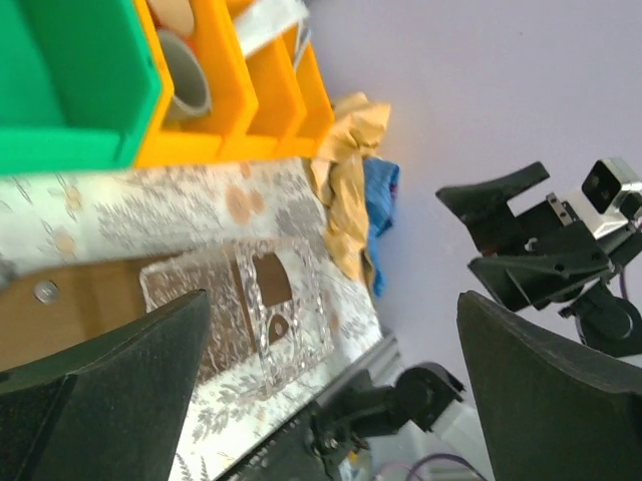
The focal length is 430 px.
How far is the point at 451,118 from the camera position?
811 millimetres

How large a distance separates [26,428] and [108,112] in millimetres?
278

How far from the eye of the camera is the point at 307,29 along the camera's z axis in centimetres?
58.4

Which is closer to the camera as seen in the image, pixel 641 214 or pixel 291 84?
pixel 641 214

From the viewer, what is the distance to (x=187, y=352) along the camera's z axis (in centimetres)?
12.9

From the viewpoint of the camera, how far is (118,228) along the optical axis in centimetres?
31.1

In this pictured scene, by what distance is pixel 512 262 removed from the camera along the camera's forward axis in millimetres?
364

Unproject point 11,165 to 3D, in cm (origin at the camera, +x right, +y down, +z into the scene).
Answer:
(-16.1, -3.9, 23.1)

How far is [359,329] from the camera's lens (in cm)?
64.9

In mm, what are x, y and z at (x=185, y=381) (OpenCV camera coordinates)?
(-40, 41, 128)

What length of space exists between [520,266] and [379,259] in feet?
1.70

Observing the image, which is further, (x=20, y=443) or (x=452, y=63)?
(x=452, y=63)

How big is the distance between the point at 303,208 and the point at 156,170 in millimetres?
253

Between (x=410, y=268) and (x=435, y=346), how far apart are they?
0.16 meters

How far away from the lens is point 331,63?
89.7 cm

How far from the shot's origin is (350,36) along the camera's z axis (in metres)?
0.88
